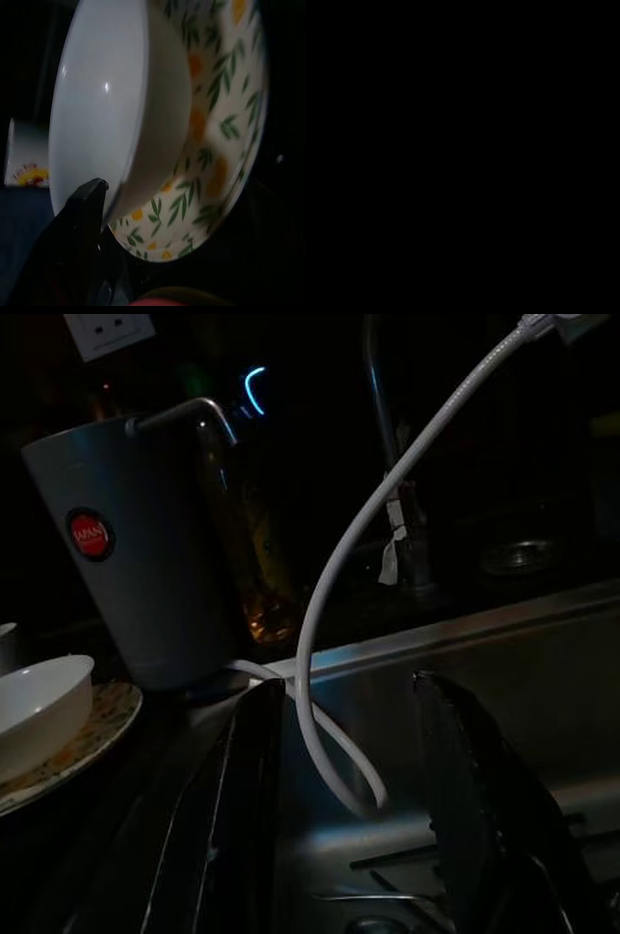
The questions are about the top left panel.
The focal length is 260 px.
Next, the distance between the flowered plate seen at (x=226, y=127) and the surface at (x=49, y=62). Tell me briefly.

Estimated: 12 inches.

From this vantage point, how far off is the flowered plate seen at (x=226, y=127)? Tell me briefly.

5 inches.

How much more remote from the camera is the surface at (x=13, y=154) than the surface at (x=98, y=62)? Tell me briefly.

Around 4 inches deeper.

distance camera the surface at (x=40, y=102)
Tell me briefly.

Estimated at 15 inches.

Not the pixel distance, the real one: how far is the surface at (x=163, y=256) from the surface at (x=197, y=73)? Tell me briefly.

Roughly 4 inches in a straight line.

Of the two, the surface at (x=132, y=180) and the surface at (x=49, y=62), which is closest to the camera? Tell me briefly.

It's the surface at (x=132, y=180).

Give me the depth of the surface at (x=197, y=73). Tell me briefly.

5 inches.

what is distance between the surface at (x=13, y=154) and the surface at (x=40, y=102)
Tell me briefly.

Looks like 4 inches.

